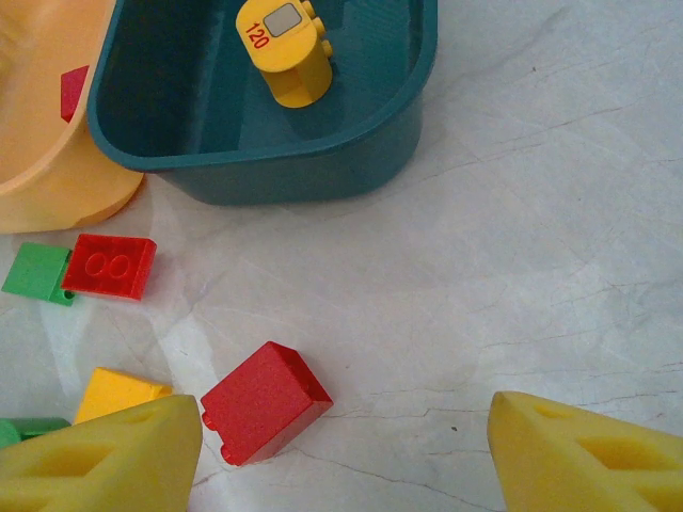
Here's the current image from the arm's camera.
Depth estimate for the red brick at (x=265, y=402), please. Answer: Approximately 16.4 cm.
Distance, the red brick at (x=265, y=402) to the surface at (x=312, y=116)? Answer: Somewhere around 15.9 cm.
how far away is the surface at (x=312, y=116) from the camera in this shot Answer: Estimated at 24.2 cm.
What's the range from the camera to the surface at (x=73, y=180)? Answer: I'd say 21.1 cm.
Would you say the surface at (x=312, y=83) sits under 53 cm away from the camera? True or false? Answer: true
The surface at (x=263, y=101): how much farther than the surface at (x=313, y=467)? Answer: About 7.4 cm.
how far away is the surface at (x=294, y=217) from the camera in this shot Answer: I'd estimate 22.5 cm.
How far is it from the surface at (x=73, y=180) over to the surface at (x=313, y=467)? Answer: roughly 18.2 cm
